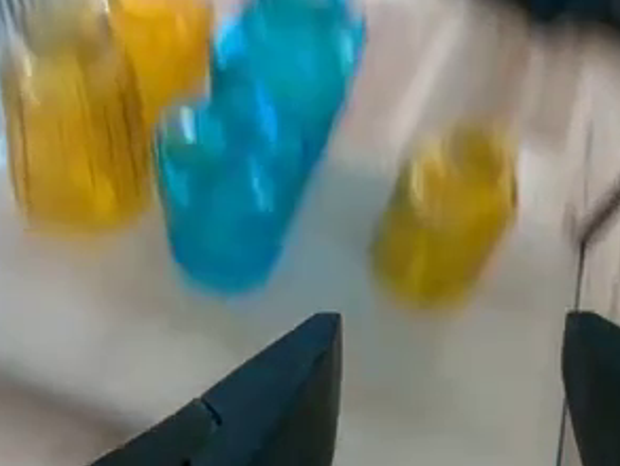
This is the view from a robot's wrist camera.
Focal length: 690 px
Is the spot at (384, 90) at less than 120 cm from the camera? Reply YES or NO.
YES
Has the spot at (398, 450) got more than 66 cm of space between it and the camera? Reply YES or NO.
NO
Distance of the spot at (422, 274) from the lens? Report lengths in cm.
35.8
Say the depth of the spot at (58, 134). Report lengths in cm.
31.6
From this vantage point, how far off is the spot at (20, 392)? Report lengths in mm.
360
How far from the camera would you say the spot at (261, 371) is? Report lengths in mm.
82
